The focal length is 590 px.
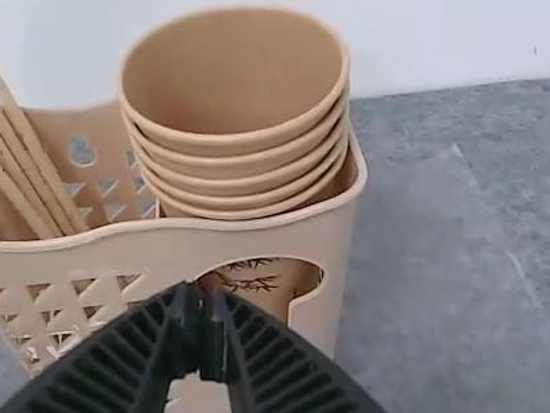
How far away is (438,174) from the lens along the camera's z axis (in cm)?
43.6

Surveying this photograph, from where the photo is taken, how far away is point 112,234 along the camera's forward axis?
0.187 metres

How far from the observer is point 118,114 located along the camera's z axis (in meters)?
0.240

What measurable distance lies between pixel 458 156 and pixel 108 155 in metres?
0.287

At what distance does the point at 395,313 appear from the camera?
35.3 cm

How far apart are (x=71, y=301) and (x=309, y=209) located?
93 mm

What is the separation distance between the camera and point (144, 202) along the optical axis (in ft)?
0.914

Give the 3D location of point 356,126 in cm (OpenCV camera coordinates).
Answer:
(6.6, -6.5, 48.0)

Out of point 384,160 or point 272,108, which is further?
point 384,160

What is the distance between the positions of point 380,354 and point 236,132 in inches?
6.48

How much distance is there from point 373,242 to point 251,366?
0.972ft

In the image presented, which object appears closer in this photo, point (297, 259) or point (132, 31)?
point (297, 259)

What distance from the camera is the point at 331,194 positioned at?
21.5cm

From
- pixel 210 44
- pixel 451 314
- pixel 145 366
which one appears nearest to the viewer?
pixel 145 366

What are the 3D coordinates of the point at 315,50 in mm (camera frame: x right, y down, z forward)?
(14, -54, 206)

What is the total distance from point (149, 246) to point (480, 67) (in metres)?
0.419

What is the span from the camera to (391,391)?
319mm

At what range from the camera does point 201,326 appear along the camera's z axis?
0.123 metres

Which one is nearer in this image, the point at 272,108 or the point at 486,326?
the point at 272,108

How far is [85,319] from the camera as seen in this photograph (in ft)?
0.727

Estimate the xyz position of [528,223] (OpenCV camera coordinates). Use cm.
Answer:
(16.6, 1.1, 40.1)

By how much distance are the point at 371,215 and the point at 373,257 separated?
0.037 metres

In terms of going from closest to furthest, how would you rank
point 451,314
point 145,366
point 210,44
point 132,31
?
point 145,366 → point 210,44 → point 451,314 → point 132,31
